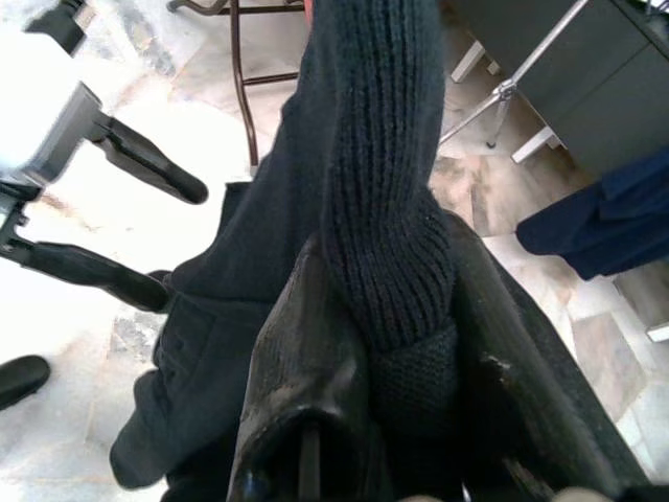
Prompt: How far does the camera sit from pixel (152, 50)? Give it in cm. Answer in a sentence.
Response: The depth is 111.9 cm.

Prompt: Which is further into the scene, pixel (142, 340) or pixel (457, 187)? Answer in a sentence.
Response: The more distant is pixel (457, 187).

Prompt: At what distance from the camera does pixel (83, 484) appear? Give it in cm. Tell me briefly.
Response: Approximately 70.5 cm.

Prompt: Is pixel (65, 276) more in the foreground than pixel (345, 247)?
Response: No

